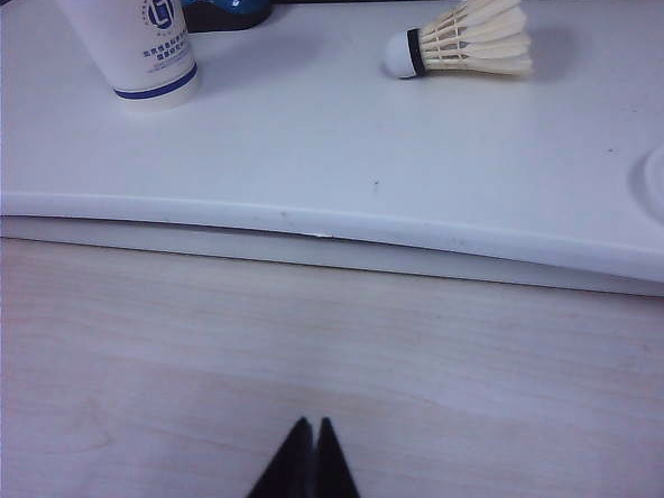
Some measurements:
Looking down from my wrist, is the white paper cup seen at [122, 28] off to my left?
yes
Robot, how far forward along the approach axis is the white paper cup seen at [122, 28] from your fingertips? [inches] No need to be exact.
roughly 9 in
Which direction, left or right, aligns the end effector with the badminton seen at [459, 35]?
right
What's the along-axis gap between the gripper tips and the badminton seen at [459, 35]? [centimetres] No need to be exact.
roughly 25 cm
